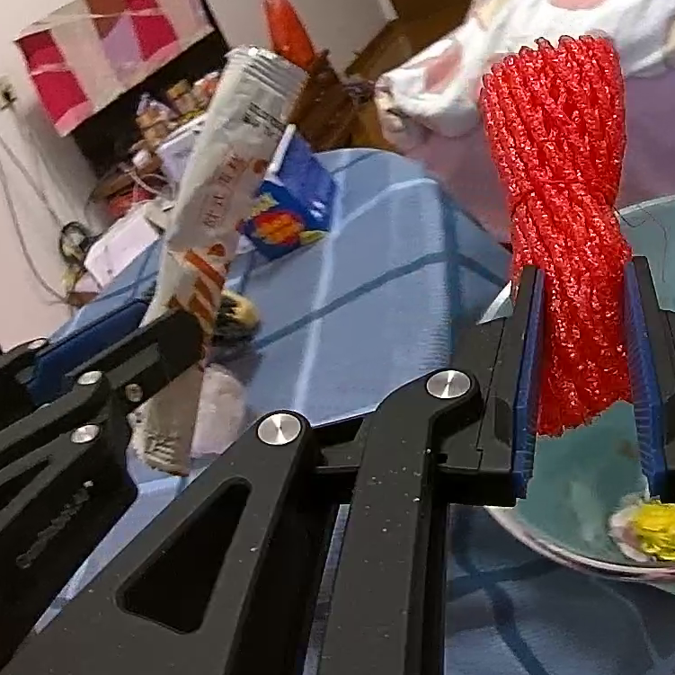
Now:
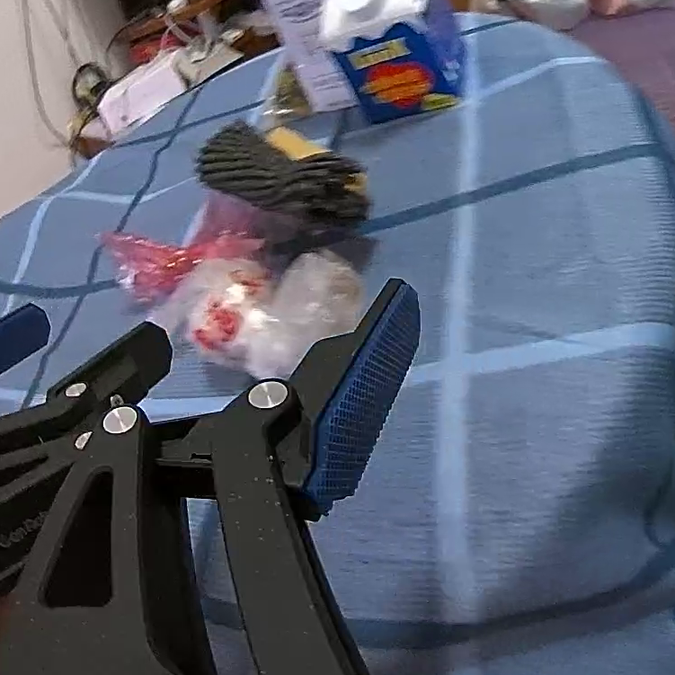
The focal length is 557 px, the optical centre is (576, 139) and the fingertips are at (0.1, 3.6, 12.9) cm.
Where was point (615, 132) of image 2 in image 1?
[419, 245]
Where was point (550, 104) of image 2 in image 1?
[381, 228]
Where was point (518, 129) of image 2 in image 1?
[357, 254]
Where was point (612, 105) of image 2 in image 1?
[421, 222]
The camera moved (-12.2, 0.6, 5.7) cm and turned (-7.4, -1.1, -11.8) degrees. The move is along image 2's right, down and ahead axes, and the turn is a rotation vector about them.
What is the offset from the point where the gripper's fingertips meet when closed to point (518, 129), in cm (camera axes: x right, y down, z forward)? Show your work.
In image 1: (357, 254)
Lens distortion: too large to triangulate
Depth ~ 31.8 cm
Right of the camera = (x - centre x) * depth / focal length = (518 - 576) * 31.8 / 557 = -3.3 cm
Down from the camera = (y - centre y) * depth / focal length = (129 - 139) * 31.8 / 557 = -0.6 cm
Offset = (right, down, depth) - fingertips = (-3.3, -0.6, 31.8) - (0.1, 3.6, 12.9) = (-3.4, -4.2, 18.9) cm
Between the fingers? no
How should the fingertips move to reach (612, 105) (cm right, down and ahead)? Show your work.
In image 1: (421, 222)
Lens distortion: small
Without the rotation = (421, 222) rotated by (7.4, 1.1, 11.8) degrees = (427, 118)
Shift in x = 427 - 612 = -185 px
Pixels from centre = 427 - 576 = -149 px
Depth = (focal length * move right - pixels from centre * move ahead) / shift = (557 * (-12.2) - (-149) * 5.7) / (-185) = (-6795.4 - (-849.3)) / (-185) = -5946.1 / (-185) = 32.1 cm
Right of the camera = (x - centre x) * depth / focal length = (612 - 576) * 32.1 / 557 = 2.1 cm
Down from the camera = (y - centre y) * depth / focal length = (105 - 139) * 32.1 / 557 = -2.0 cm
Offset = (right, down, depth) - fingertips = (2.1, -2.0, 32.1) - (0.1, 3.6, 12.9) = (2.0, -5.6, 19.2) cm
Between the fingers? no
